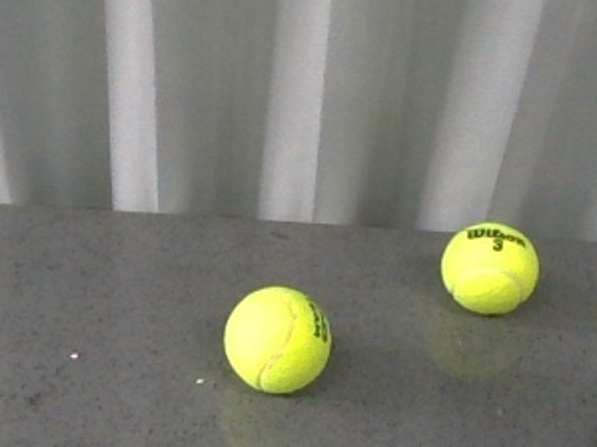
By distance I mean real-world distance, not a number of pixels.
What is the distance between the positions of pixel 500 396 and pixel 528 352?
0.062 m

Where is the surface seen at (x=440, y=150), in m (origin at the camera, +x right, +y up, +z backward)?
(0.120, 0.062, -0.702)

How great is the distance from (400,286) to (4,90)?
1.194 feet

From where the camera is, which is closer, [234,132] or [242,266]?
[242,266]

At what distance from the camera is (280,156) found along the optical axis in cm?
69.7

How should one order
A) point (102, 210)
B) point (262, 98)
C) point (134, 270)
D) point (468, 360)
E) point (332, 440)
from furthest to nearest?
point (102, 210), point (262, 98), point (134, 270), point (468, 360), point (332, 440)

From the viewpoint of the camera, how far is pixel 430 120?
27.32 inches

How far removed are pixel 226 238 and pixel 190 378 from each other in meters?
0.188

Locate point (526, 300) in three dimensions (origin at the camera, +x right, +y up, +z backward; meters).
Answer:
(0.179, -0.062, -0.651)

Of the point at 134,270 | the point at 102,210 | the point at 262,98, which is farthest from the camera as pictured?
the point at 102,210

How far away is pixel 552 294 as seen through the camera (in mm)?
664

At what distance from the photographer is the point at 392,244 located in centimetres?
70.7

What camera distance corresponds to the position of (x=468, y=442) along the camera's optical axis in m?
0.496

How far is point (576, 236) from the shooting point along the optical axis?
760 mm

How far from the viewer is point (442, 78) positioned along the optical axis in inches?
26.57

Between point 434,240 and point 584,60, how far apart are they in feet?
0.620

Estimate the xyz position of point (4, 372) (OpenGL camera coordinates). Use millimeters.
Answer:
(-190, -96, -496)

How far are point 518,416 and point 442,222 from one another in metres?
0.245

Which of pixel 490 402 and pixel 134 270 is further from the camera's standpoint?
pixel 134 270

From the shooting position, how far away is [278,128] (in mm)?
683

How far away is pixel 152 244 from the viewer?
0.661 m

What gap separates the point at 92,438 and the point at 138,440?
0.027 meters
